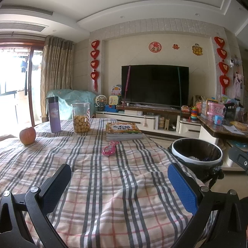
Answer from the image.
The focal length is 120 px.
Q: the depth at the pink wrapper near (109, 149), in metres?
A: 0.37 m
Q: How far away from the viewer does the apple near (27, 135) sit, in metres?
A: 0.40 m
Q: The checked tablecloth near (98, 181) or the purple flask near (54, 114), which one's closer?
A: the checked tablecloth
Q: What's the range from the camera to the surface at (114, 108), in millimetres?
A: 2169 mm
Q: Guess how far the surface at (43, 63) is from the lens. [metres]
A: 1.85 m
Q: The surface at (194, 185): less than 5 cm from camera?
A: nope
